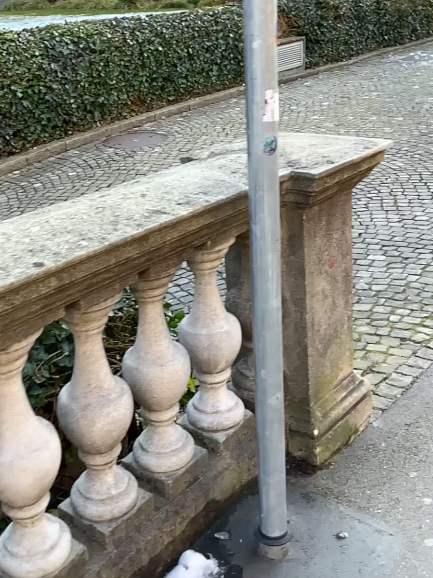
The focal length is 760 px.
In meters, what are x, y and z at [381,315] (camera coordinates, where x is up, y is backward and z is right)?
(-0.13, -3.93, 0.83)

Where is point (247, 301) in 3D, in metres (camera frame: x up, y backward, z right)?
(-0.04, -2.57, 0.10)

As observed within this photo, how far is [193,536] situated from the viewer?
7.60 ft

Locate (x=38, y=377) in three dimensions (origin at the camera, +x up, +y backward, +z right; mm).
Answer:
(-225, -1963, -455)

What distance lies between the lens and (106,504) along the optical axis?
2.09 metres

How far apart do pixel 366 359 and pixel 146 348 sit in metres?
1.58

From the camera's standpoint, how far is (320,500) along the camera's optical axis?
2526 mm

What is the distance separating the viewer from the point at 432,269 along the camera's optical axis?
450cm

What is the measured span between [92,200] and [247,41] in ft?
1.81

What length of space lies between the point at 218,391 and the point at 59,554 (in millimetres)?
777

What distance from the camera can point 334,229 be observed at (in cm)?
263

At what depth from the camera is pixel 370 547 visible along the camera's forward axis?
2325mm

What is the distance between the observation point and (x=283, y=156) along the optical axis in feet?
7.85

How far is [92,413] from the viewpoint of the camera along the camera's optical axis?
1993 millimetres

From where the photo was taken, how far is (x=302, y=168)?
92.8 inches
